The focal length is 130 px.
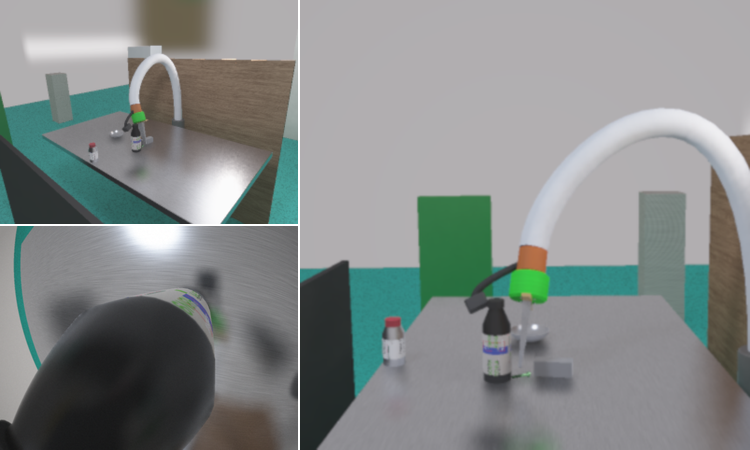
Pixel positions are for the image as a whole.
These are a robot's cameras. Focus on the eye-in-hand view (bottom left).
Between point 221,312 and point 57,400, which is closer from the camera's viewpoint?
point 57,400

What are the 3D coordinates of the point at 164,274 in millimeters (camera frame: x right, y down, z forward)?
(15, -59, 111)

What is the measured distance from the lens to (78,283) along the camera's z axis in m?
0.159

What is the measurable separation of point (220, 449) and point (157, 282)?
344mm

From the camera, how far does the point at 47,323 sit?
24.8cm

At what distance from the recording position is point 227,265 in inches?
3.35

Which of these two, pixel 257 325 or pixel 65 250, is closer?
pixel 257 325

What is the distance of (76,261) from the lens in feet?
0.477

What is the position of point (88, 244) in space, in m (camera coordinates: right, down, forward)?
(-0.080, -0.122, 0.128)

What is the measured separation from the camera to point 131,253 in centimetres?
11.4

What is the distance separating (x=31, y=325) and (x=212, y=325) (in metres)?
0.522

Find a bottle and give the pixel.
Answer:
[123,378]

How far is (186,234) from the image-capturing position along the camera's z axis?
8.7 centimetres

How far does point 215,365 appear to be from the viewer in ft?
0.409

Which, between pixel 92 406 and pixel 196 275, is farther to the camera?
pixel 196 275

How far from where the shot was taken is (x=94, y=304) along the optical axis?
0.161 m

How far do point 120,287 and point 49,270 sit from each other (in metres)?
0.187

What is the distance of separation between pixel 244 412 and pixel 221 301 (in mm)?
158
